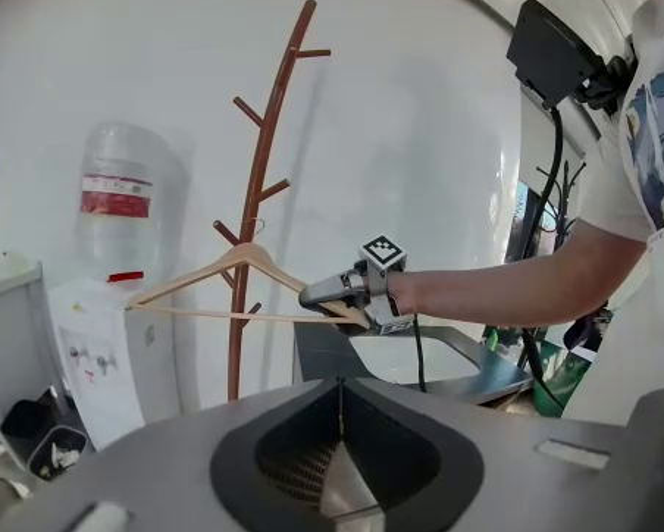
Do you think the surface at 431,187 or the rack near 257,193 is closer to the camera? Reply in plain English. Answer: Of the two, the surface at 431,187 and the rack near 257,193, the one nearest the camera is the rack near 257,193.
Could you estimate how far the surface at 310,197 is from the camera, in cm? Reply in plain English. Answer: The z-distance from the camera to the surface at 310,197 is 76.7 cm.
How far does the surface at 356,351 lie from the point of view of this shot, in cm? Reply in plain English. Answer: The camera is separated from the surface at 356,351 by 65.3 cm.
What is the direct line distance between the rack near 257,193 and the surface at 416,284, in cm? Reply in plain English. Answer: The 3D distance between the rack near 257,193 and the surface at 416,284 comes to 38.0 cm.
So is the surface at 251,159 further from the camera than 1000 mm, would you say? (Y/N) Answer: N.
